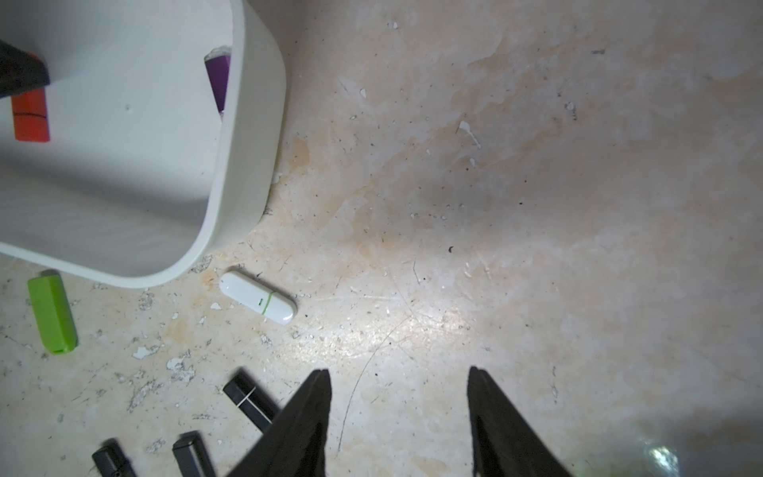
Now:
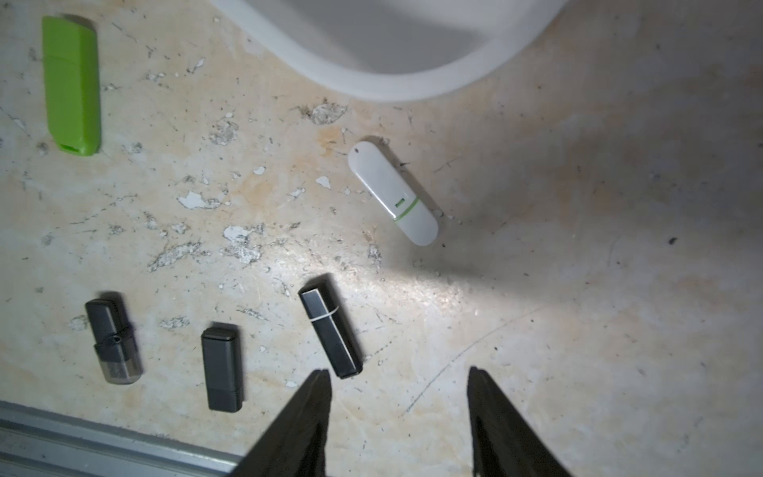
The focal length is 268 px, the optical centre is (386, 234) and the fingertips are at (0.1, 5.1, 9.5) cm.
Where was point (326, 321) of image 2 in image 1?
[247, 403]
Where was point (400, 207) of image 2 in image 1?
[262, 304]
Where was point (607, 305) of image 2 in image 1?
[434, 310]
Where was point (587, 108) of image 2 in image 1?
[351, 194]
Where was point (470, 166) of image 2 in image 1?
[299, 258]
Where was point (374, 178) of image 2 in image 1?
[239, 293]
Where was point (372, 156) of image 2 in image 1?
[232, 280]
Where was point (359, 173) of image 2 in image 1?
[229, 294]
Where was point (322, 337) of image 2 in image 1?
[250, 417]
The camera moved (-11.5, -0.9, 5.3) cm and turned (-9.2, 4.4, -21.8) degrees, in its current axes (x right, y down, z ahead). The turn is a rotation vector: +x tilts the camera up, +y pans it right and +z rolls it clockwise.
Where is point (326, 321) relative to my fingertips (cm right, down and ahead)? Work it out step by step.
Match in image 1: (247, 403)
Lens distortion: small
With the camera's turn undone = (247, 403) rotated by (9.2, -4.4, 21.8) degrees = (186, 292)
Shift in x = 186 - 326 = -140 px
Pixels from centre = 186 - 386 = -200 px
Depth = (focal length * move right - pixels from centre * move ahead) / shift = (268 * (-11.5) - (-200) * 5.3) / (-140) = (-3082 - (-1060)) / (-140) = -2022 / (-140) = 14.4 cm
Right of the camera: about -3.2 cm
Down from the camera: about 4.3 cm
From the fingertips = (right, down, depth) - fingertips = (-3.2, 4.3, 14.4) - (0.1, 5.1, 9.5) = (-3.3, -0.8, 4.9) cm
Between the fingers? no
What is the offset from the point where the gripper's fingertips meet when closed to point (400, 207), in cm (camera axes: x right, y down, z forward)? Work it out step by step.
Match in image 1: (262, 304)
Lens distortion: small
With the camera's turn undone = (262, 304) rotated by (9.2, -4.4, 21.8) degrees = (229, 207)
Shift in x = 229 - 400 = -171 px
Pixels from centre = 229 - 386 = -157 px
Depth = (focal length * move right - pixels from centre * move ahead) / shift = (268 * (-11.5) - (-157) * 5.3) / (-171) = (-3082 - (-832.1)) / (-171) = -2249.9 / (-171) = 13.2 cm
Right of the camera = (x - centre x) * depth / focal length = (400 - 386) * 13.2 / 268 = 0.7 cm
Down from the camera = (y - centre y) * depth / focal length = (207 - 234) * 13.2 / 268 = -1.3 cm
From the fingertips = (right, down, depth) - fingertips = (0.7, -1.3, 13.2) - (0.1, 5.1, 9.5) = (0.6, -6.4, 3.7) cm
Between the fingers? no
